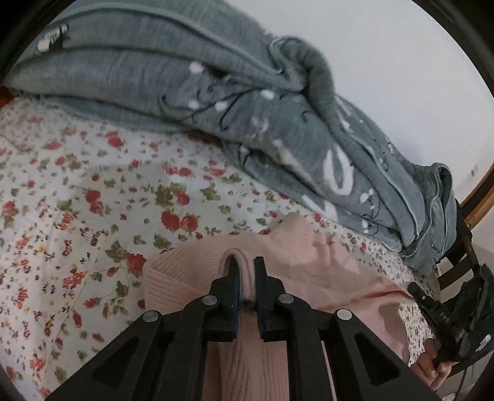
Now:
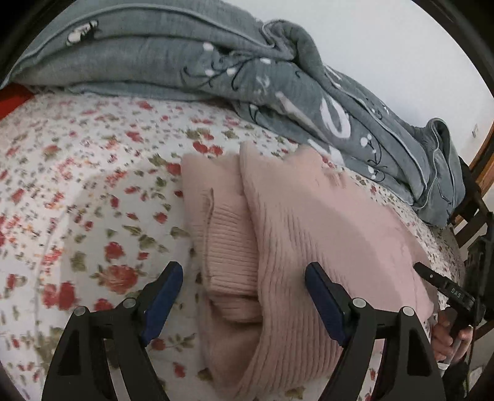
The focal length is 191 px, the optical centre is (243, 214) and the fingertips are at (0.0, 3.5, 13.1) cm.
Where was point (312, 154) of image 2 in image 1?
[304, 226]
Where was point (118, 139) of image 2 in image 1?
[74, 209]
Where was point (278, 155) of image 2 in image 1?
[265, 222]
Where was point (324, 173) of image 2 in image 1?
[314, 243]
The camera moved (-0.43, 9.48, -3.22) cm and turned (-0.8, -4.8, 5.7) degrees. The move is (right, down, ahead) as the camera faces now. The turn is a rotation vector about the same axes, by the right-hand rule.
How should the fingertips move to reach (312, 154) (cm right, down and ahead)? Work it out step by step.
Match in image 1: (304, 226)
Lens distortion: too large to triangulate
Depth by eye ≈ 25.7 cm
Right of the camera ≈ 10.0 cm
Down from the camera ≈ -8.9 cm
Offset = (right, down, depth) − fingertips = (10.0, -8.9, 25.7) − (0.0, 3.5, 13.1) = (10.0, -12.4, 12.6) cm
Would the fingertips close on that exact spot? no
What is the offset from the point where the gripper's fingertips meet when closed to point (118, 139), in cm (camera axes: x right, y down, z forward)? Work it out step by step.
Match in image 1: (74, 209)
Lens distortion: too large to triangulate
Depth by eye ≈ 17.3 cm
Right of the camera ≈ -14.6 cm
Down from the camera ≈ -8.8 cm
Offset = (right, down, depth) − fingertips = (-14.6, -8.8, 17.3) − (0.0, 3.5, 13.1) = (-14.6, -12.3, 4.2) cm
Would the fingertips close on that exact spot? no
